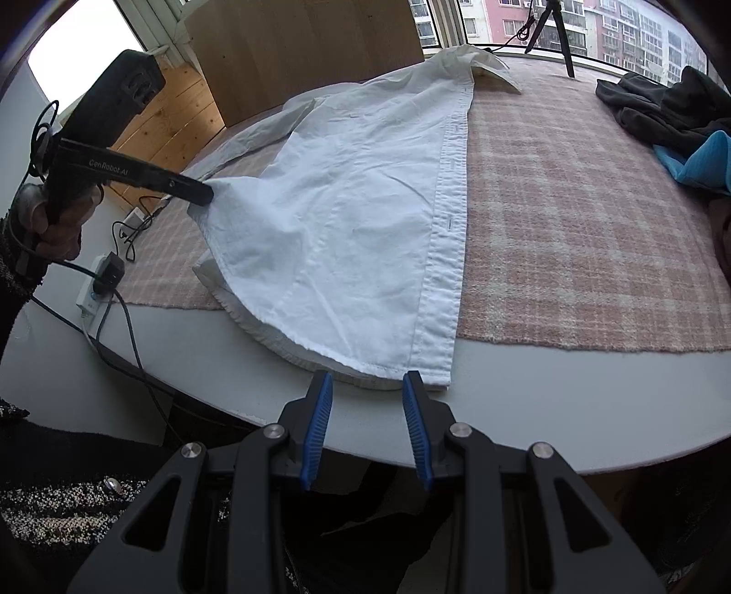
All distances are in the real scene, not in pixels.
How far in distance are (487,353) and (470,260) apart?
2.57 inches

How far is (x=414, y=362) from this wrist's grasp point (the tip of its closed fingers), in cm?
3.0

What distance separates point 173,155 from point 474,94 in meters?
0.656

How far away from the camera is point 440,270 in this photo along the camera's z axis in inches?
6.64

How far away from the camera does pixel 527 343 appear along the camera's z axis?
5.58 inches

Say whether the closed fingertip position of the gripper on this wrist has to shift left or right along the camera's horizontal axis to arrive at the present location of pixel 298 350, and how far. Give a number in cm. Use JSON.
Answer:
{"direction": "left", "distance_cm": 4.5}

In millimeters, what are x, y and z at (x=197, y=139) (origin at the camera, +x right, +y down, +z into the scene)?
(-444, -430, 543)

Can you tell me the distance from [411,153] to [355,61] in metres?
0.398

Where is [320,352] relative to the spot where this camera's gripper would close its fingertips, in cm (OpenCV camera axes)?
(-2.9, -0.8, 3.4)

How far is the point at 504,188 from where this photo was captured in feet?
0.654

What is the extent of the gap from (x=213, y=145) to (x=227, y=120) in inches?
4.07

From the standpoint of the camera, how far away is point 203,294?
248 mm

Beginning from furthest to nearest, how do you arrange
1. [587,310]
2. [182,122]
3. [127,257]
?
[182,122]
[127,257]
[587,310]

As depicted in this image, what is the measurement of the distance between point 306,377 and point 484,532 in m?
0.149

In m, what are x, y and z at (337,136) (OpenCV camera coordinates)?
(-0.035, -0.195, 0.286)

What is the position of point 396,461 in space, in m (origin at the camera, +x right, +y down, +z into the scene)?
(0.016, 0.085, 0.134)

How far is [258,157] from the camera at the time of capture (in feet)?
1.207

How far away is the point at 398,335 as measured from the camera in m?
0.157

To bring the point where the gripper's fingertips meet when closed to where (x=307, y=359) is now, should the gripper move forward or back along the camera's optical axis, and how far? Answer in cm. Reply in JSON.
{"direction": "forward", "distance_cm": 4.3}

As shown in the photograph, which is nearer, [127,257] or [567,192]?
[567,192]

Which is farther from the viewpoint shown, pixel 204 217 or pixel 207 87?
pixel 207 87

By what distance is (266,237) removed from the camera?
0.652ft

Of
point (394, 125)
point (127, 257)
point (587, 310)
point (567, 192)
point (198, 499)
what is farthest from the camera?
point (127, 257)

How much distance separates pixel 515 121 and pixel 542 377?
11.32 inches

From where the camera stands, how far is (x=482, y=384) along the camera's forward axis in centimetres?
14.0

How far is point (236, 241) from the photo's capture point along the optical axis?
0.197 meters

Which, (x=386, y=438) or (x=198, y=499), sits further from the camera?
(x=386, y=438)
